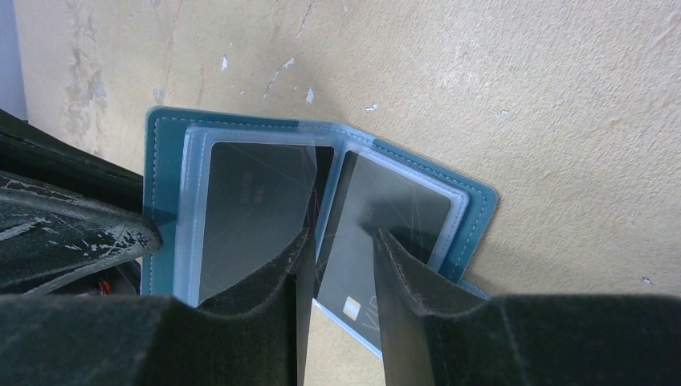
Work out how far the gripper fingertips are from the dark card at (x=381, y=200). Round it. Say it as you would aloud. two centimetres
